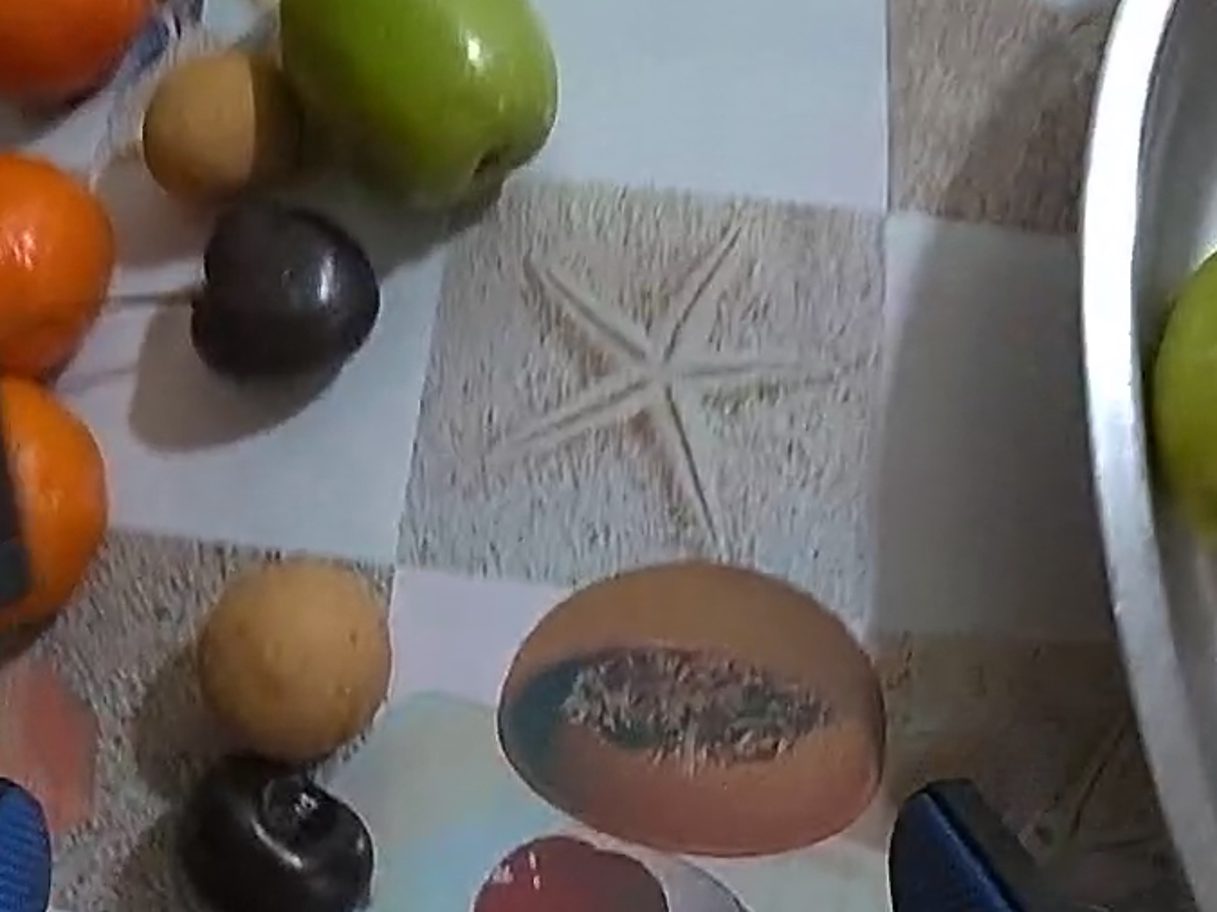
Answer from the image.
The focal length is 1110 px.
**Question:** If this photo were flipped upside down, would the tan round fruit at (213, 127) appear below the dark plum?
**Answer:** Yes

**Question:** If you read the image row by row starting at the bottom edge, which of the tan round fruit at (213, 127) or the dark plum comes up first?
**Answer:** The dark plum

